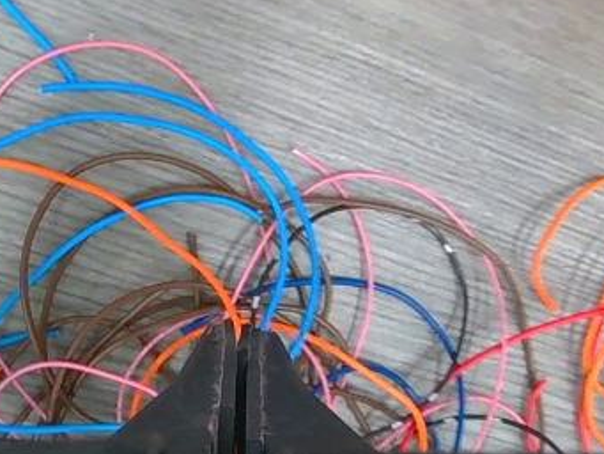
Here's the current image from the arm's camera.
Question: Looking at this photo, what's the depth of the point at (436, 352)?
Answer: The point at (436, 352) sits about 20.4 cm away.

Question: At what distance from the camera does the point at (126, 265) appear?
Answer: The point at (126, 265) sits about 17.9 cm away.

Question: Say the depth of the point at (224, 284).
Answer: 18.5 cm or so.

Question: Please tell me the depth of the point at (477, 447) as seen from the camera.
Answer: The depth is 20.9 cm.

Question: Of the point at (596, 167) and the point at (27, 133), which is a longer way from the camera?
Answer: The more distant is the point at (596, 167).

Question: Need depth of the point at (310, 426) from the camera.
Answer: 9.0 cm from the camera.

